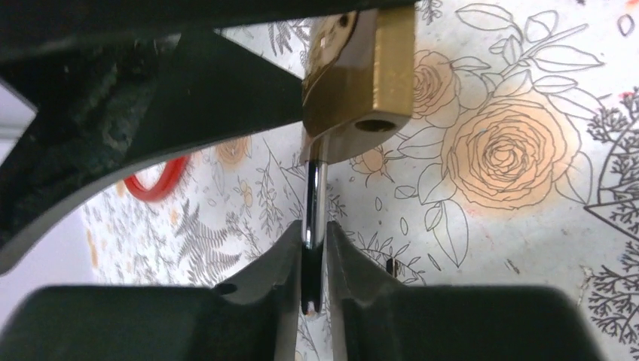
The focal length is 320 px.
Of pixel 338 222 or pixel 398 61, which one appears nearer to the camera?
pixel 398 61

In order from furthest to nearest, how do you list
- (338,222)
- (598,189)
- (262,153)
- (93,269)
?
(93,269) > (262,153) > (338,222) > (598,189)

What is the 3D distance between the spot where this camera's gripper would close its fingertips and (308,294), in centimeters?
4.4

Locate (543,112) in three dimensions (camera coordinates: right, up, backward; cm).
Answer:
(7.1, 2.3, -10.3)

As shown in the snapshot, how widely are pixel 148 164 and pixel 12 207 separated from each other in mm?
36

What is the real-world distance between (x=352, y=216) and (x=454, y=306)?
0.410 feet

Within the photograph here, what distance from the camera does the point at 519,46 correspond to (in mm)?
107

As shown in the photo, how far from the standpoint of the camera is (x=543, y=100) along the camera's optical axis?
0.337ft

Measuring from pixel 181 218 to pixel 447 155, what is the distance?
0.801 ft

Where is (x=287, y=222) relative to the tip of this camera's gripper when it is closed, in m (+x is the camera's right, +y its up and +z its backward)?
(-0.018, -0.004, -0.041)

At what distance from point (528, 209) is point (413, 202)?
4.2 centimetres

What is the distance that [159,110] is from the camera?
0.342 ft

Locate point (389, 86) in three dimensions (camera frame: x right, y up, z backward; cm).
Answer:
(1.3, 1.9, -6.2)

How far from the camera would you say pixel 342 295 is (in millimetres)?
66

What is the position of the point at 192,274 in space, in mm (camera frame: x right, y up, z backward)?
(-111, -79, -280)

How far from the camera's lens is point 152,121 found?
0.338 feet

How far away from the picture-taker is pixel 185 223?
0.932ft

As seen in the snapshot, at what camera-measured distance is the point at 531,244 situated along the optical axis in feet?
0.351

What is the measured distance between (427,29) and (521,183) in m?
0.069

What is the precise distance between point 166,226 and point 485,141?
29.2cm

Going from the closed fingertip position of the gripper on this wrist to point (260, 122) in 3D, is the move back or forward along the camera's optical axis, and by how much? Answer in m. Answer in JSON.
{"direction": "back", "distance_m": 0.034}

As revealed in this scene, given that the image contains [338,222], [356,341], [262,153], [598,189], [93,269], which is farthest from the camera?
[93,269]

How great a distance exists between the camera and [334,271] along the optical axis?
0.292 ft

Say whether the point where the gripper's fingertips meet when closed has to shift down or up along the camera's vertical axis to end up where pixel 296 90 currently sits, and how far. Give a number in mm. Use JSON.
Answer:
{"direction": "up", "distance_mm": 54}

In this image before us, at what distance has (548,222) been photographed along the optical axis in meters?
0.103

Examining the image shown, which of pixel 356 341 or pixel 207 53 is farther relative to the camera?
pixel 207 53

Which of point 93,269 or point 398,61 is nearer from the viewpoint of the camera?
point 398,61
